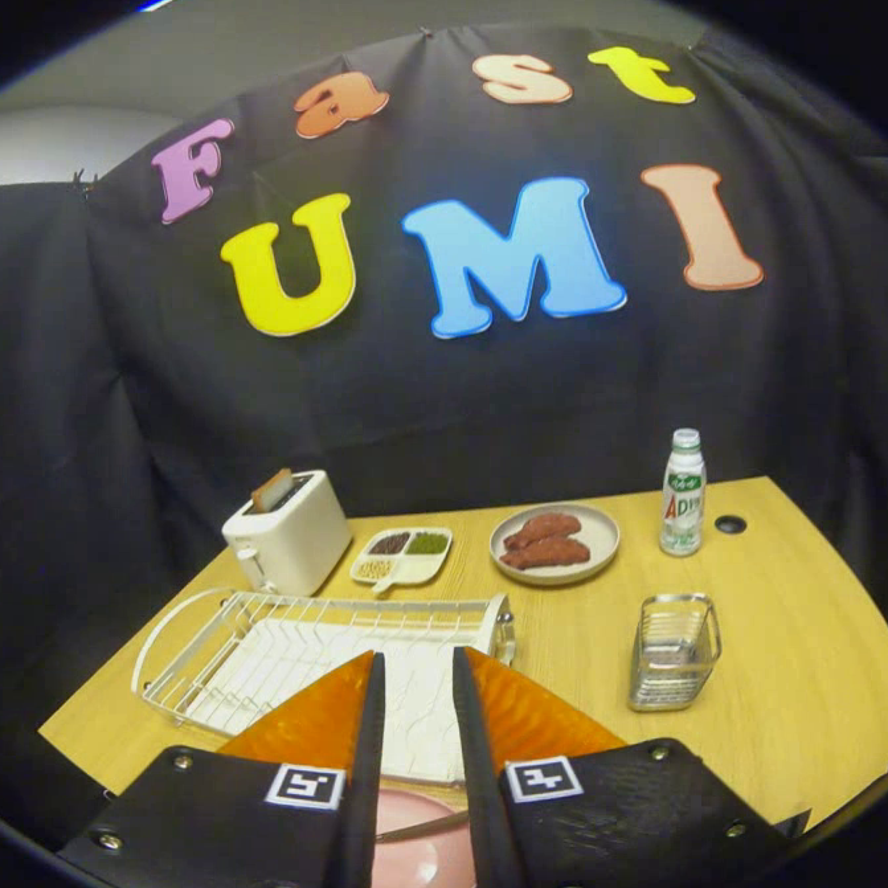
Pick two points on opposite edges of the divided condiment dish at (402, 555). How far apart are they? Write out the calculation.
Real size ≈ 17.1 cm
Edge pixels: (349, 566), (449, 552)
Apparent size = √((449 - 349)² + (566 - 552)²) = 101 px
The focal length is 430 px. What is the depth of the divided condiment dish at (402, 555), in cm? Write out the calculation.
Distance from the camera = focal length × real size / apparent size = 430 × 17.1 / 101 = 72.8 cm
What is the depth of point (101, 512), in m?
0.881
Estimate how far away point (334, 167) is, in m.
0.606
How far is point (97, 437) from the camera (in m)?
0.873
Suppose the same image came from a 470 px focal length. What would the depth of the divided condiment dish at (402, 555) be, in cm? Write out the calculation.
Distance from the camera = focal length × real size / apparent size = 470 × 17.1 / 101 = 79.6 cm
